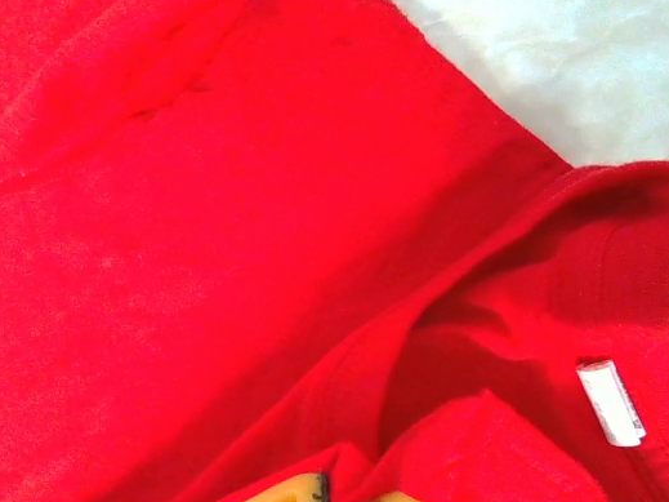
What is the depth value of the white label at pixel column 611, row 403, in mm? Its depth is about 148 mm.
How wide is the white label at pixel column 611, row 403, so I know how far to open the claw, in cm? That'd be about 1.0 cm.
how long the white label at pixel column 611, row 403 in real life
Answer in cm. 2.8 cm or so.
